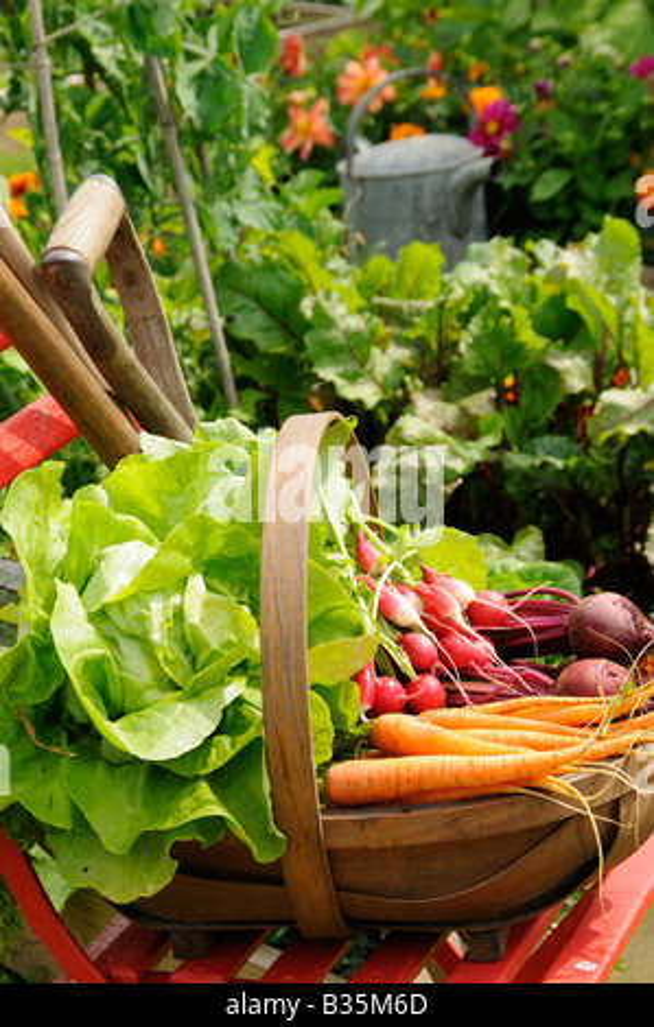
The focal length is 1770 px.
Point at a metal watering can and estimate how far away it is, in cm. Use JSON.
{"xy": [414, 186], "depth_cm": 256.6}
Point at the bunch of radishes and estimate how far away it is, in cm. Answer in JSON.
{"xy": [438, 641], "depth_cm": 117.7}
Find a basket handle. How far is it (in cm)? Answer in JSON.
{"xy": [296, 669], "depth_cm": 95.1}
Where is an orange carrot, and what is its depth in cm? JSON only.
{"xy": [438, 774], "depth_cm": 101.8}
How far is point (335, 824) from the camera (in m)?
1.000
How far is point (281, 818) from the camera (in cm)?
98.3
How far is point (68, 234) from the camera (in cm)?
110.9
